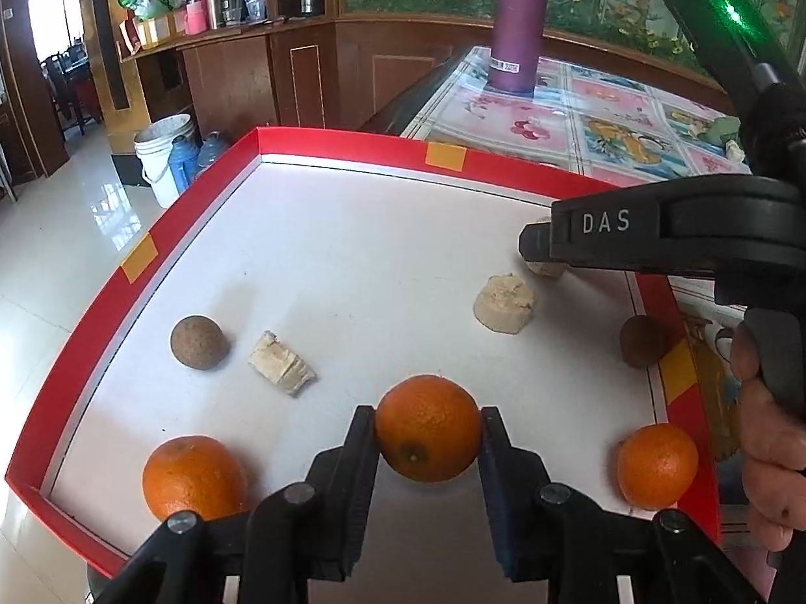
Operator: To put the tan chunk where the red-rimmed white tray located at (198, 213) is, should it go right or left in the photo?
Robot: left
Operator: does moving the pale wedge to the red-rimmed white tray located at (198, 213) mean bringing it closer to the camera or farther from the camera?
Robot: farther
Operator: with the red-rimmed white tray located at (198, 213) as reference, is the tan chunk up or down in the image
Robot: down
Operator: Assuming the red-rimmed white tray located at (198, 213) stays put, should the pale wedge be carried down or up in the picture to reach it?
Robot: up
